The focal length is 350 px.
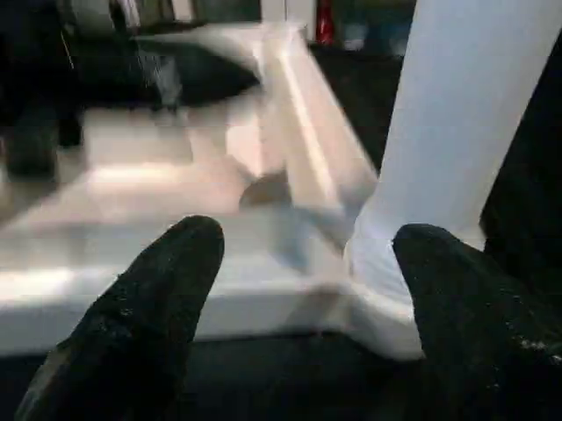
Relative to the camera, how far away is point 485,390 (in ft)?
0.220

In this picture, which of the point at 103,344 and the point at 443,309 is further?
the point at 443,309

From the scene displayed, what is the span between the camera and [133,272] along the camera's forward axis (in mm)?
73

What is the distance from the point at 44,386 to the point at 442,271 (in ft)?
0.269

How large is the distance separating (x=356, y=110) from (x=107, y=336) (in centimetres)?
32.7

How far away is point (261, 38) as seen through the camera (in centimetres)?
43.4

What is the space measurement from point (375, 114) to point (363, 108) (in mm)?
17

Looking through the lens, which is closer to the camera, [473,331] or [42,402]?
[42,402]

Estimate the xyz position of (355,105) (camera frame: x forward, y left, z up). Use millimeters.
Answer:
(353, -76, 110)

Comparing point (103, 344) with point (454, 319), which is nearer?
point (103, 344)

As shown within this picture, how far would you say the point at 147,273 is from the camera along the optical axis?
0.238ft

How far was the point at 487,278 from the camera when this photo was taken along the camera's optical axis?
7.3cm

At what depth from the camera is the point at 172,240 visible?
0.274ft

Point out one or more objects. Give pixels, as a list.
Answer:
- upright leg [457, 132]

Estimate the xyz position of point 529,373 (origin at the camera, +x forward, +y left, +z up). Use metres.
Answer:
(0.060, -0.043, -0.028)

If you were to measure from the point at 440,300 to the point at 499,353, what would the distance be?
0.019 metres

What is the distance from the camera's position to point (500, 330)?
0.219 ft

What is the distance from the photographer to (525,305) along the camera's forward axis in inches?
2.63
